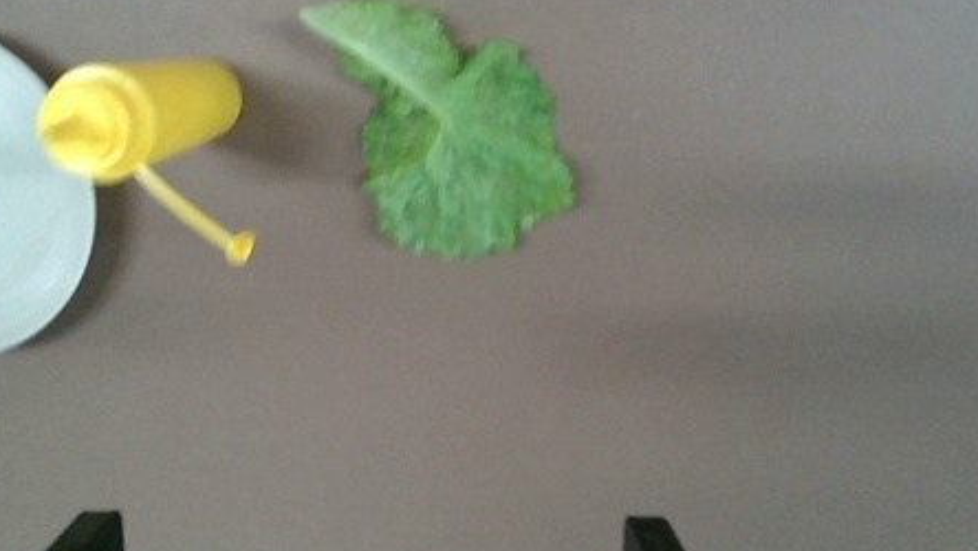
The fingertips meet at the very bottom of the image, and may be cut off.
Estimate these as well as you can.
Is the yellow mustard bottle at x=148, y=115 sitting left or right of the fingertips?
left
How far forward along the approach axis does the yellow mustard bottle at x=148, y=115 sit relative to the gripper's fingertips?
19.8 cm
